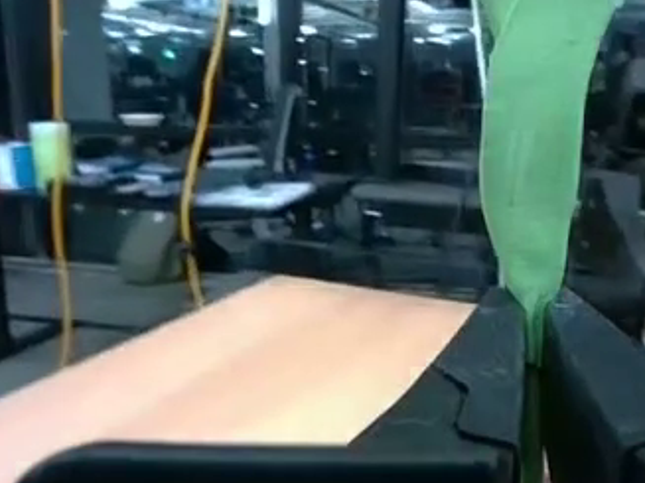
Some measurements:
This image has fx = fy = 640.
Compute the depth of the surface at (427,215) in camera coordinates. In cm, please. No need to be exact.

99 cm.

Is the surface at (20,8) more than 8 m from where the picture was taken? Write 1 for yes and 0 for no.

0

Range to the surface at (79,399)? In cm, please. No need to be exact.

37 cm.

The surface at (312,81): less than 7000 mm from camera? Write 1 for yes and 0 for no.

1

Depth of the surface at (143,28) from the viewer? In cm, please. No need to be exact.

358 cm.

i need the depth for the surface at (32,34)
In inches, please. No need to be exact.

144 in.

